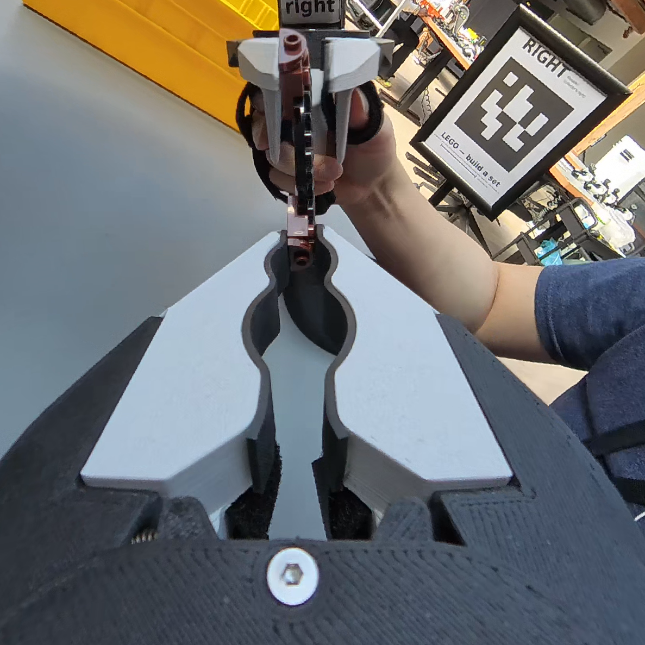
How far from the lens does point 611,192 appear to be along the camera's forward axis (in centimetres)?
249.0

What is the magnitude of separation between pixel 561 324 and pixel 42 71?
0.48 m

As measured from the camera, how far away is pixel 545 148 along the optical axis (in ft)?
2.61

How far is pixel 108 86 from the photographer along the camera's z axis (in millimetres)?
349

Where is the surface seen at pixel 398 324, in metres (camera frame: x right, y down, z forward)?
(0.016, -0.001, 0.094)

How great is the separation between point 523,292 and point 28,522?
1.424 feet

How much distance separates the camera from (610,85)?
0.71m

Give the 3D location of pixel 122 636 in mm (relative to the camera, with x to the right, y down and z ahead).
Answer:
(-21, 32, 49)

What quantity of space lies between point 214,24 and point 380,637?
0.44 m

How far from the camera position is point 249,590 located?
0.05m

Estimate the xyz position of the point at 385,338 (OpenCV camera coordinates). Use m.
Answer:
(0.013, 0.002, 0.091)

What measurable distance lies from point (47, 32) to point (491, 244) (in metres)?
2.90

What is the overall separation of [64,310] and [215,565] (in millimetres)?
217

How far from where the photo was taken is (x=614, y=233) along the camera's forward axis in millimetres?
2187

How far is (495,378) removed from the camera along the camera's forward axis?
8.3cm

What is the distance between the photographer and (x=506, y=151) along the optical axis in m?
0.83

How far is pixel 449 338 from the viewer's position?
91 millimetres
